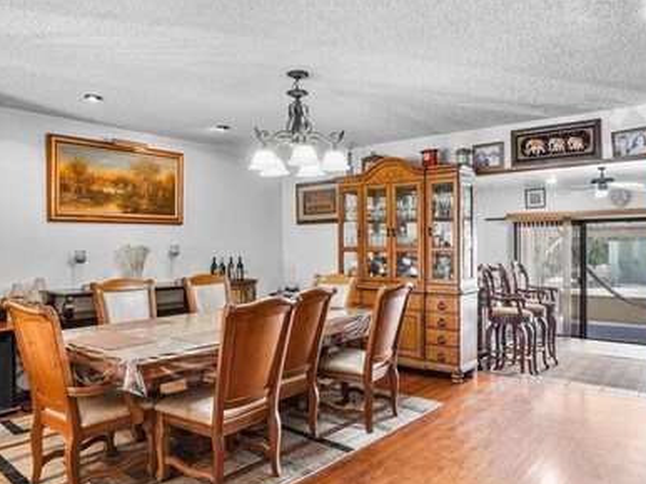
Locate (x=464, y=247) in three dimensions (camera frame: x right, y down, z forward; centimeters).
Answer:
(137, 6, 465)

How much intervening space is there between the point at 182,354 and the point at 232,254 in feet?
11.3

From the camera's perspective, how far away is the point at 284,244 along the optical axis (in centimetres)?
650

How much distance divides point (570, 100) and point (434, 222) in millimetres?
1573

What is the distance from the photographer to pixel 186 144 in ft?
17.8

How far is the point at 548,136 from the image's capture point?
4.38 meters

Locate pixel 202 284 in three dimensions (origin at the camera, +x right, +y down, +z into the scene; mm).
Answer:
(-1012, 360, 4203)

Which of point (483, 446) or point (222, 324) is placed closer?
point (222, 324)

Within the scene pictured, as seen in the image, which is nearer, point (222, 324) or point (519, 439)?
point (222, 324)

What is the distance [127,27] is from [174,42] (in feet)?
0.85

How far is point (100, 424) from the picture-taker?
7.98 ft

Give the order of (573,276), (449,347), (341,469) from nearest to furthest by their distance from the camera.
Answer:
(341,469) → (449,347) → (573,276)

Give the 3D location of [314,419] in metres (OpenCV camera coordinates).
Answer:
(-0.05, 1.13, 3.11)

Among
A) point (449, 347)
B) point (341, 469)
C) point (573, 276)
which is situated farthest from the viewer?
point (573, 276)

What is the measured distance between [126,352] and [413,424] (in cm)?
203

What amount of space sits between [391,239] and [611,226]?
418cm

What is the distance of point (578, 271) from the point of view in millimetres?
7113

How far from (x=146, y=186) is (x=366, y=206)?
7.42ft

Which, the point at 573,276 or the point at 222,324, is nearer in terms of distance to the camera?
the point at 222,324

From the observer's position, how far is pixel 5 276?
13.7 feet

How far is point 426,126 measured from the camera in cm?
474

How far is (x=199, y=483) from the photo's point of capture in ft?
8.64

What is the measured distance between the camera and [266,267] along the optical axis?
6.28 m
